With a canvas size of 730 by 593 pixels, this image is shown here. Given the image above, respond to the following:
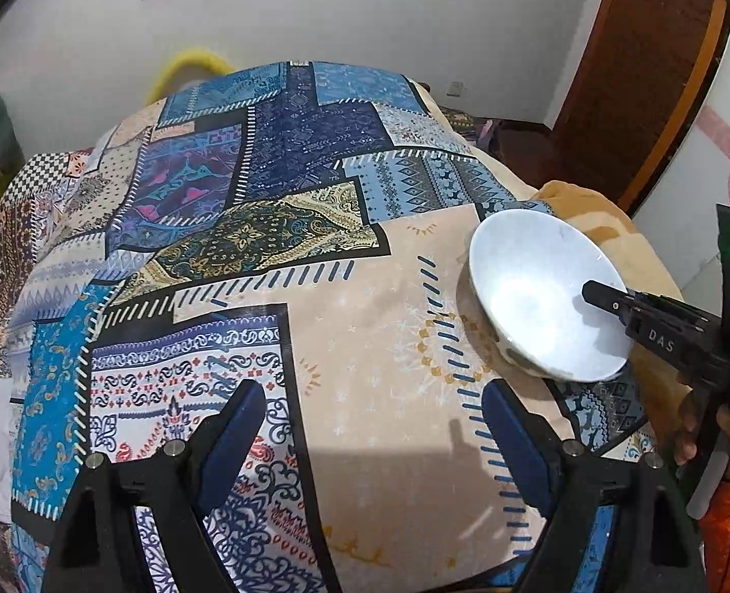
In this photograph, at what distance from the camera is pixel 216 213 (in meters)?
0.346

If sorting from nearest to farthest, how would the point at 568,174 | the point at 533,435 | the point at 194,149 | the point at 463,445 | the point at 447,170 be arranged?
1. the point at 533,435
2. the point at 463,445
3. the point at 447,170
4. the point at 194,149
5. the point at 568,174

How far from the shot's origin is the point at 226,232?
11.26 inches

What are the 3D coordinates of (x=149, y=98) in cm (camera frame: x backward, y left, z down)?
(-84.7, 87.0, -79.1)

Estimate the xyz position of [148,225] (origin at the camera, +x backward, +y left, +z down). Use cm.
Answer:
(-31.5, 26.8, -8.7)

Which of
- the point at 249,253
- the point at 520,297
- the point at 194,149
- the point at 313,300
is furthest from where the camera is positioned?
the point at 194,149

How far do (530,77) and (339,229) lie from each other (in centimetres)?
195.4

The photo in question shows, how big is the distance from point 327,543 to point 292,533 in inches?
0.73

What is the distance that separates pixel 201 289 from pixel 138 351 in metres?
0.068

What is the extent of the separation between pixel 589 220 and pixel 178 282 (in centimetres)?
37.7

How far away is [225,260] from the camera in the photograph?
0.854 feet

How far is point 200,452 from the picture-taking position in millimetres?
69

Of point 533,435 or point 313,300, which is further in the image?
point 313,300

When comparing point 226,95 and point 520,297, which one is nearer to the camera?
point 520,297

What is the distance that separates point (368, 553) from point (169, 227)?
0.373m

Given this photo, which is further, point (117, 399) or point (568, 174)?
point (568, 174)

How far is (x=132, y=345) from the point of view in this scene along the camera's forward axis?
0.184 metres

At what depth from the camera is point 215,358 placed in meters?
0.178

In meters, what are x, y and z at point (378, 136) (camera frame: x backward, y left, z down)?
(-0.375, -0.017, -0.209)

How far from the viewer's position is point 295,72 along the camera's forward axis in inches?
18.55

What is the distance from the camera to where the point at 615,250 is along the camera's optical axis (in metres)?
0.235

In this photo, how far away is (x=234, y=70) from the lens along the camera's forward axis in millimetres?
943

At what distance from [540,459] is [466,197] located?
0.331m
